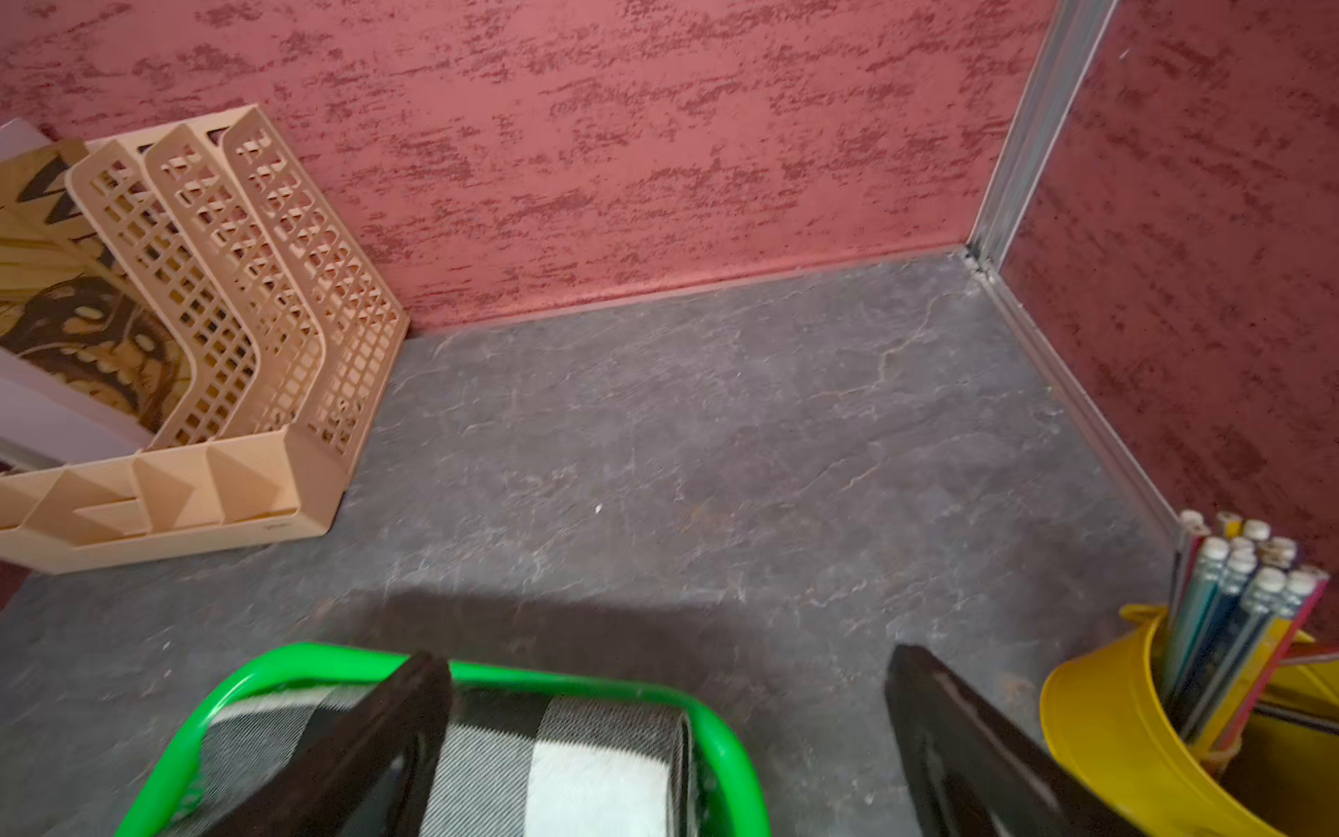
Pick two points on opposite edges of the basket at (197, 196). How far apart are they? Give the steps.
True span ~ 44.3 cm
Opposite edges: (170, 556), (266, 117)
Span in the image = sqrt((266 - 170)**2 + (556 - 117)**2) = 449 px
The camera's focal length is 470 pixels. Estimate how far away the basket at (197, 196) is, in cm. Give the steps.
Depth = focal length * true span / span in the image = 470 * 44.3 / 449 = 46.4 cm
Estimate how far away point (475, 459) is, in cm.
52.7
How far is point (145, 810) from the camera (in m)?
0.288
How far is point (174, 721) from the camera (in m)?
0.412
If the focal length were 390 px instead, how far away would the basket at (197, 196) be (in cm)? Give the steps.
Depth = focal length * true span / span in the image = 390 * 44.3 / 449 = 38.5 cm
